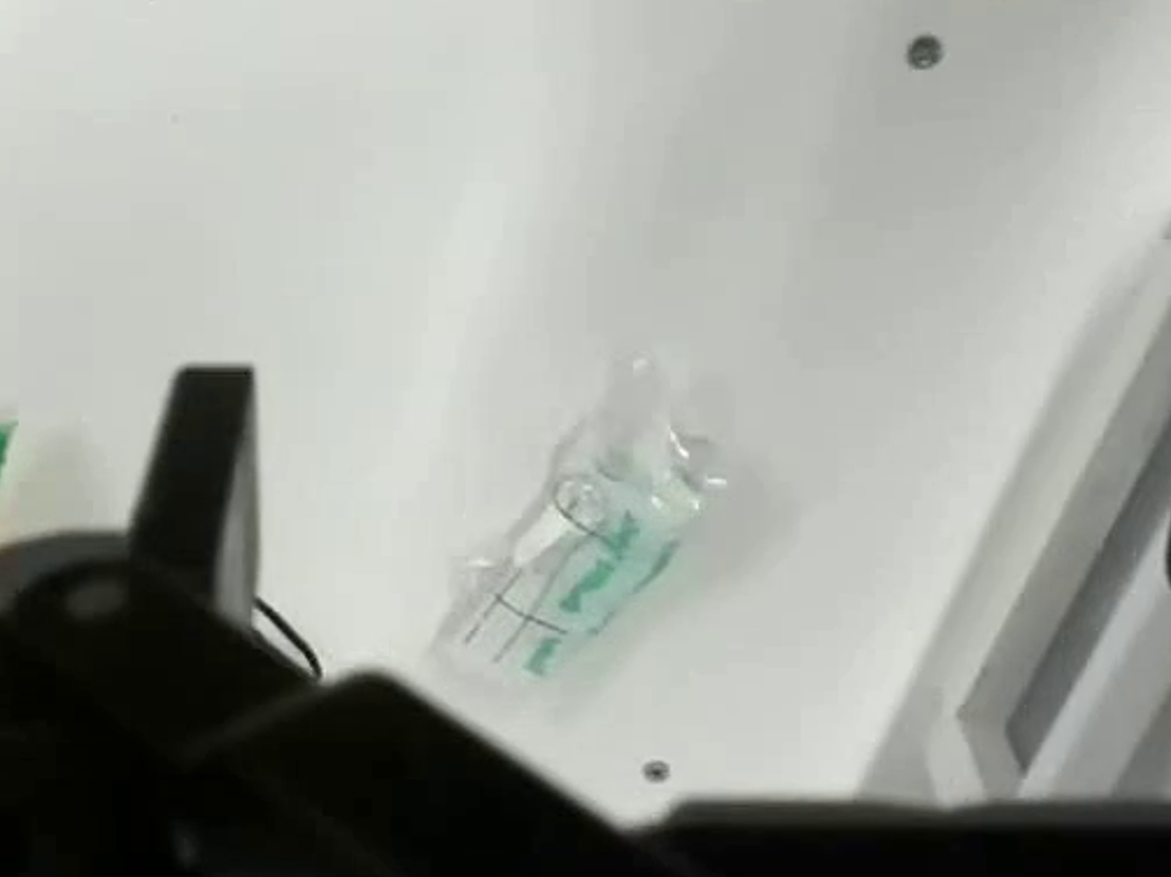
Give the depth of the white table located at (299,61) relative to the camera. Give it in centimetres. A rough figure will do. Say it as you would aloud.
Thirty-nine centimetres
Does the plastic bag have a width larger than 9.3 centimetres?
No
